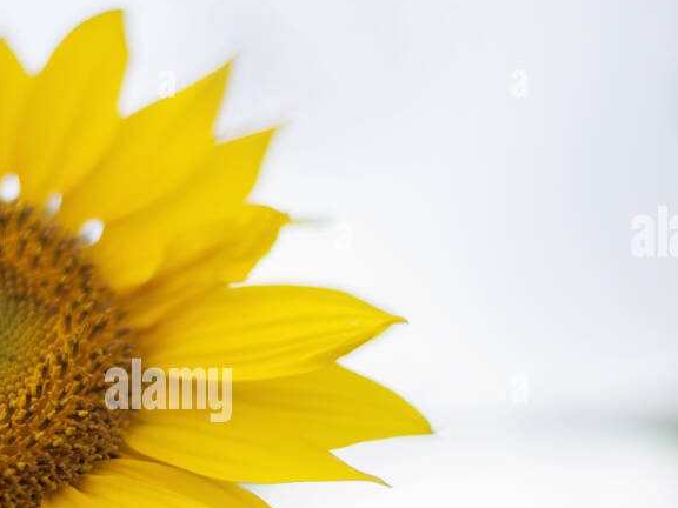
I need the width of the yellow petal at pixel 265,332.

26 mm

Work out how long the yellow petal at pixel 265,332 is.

76 mm

